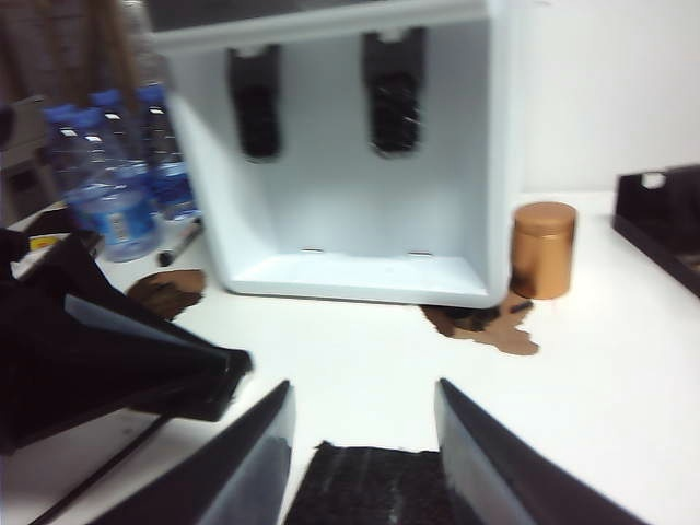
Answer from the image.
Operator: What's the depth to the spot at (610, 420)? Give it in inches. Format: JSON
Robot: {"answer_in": 11.1}
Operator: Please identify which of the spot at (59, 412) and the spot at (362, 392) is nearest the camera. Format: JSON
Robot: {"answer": "spot at (59, 412)"}
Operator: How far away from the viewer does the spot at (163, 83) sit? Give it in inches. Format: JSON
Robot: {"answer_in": 14.2}
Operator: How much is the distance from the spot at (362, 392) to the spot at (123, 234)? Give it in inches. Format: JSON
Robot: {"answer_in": 13.9}
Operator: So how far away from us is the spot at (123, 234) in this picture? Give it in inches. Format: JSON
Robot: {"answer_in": 21.2}
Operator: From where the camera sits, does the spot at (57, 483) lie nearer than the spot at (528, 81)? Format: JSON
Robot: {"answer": true}
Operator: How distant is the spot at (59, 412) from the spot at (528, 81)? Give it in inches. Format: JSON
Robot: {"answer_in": 19.8}
